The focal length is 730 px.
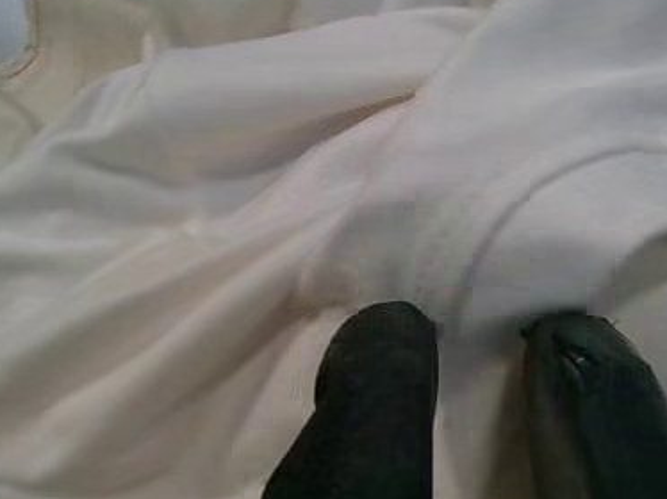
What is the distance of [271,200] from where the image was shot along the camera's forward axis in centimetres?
16.1

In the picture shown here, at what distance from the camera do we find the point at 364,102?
16.1 centimetres

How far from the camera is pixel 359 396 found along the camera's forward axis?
0.076m

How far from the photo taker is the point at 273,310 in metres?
0.131

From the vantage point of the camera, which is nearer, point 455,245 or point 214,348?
point 455,245

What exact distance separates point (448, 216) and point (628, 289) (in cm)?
2.9

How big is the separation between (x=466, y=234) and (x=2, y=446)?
9.4 centimetres

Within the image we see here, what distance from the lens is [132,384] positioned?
5.29 inches

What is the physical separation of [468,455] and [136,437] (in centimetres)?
6.4

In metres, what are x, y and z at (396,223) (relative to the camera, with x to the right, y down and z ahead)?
(0.009, -0.004, 0.103)

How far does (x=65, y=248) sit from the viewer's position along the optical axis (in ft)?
0.576

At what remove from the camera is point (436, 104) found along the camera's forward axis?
0.395 ft

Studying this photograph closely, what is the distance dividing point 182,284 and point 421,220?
5.6 cm

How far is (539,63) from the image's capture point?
4.99 inches

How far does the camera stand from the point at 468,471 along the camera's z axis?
10.6 centimetres

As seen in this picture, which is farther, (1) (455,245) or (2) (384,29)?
(2) (384,29)

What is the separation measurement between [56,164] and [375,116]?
7.7 cm

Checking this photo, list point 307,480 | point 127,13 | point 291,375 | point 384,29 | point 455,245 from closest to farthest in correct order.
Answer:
point 307,480 → point 455,245 → point 291,375 → point 384,29 → point 127,13

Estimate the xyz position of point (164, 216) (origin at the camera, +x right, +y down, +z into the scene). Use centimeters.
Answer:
(-3.9, -0.7, 17.7)

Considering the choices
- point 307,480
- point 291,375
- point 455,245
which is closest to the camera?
point 307,480

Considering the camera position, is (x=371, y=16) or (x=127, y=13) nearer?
(x=371, y=16)

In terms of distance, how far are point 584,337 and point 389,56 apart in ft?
0.321

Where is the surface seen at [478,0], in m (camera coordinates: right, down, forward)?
(0.036, -0.061, 0.178)
